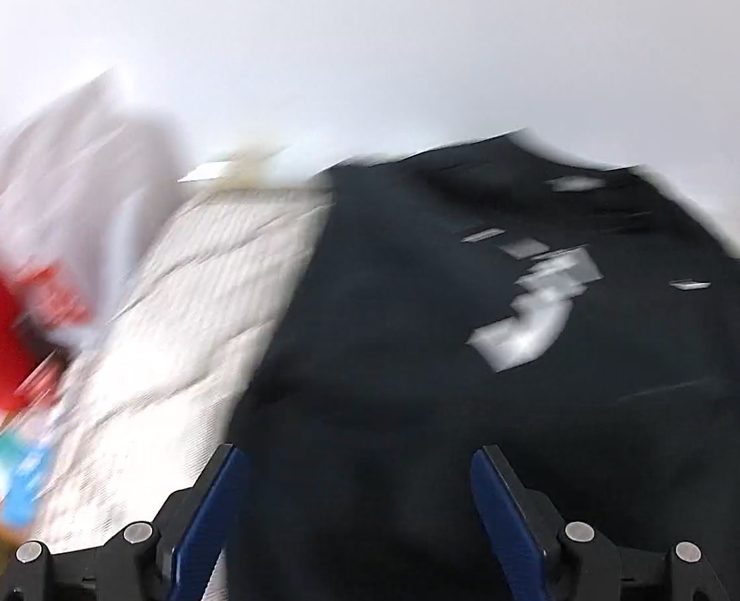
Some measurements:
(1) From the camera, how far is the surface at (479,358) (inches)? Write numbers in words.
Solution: nine inches
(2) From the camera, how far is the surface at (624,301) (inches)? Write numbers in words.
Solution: eleven inches
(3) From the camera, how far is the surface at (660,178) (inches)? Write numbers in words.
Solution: fifteen inches
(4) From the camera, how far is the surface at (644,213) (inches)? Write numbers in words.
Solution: fifteen inches
